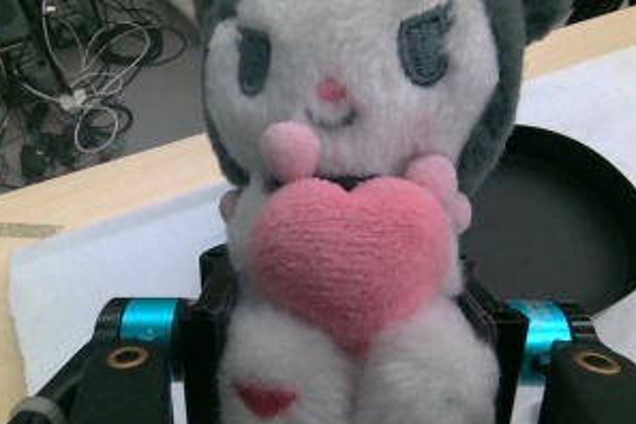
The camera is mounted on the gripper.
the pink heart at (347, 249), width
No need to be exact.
Roughly 22mm
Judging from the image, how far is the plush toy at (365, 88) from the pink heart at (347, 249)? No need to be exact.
Roughly 22mm
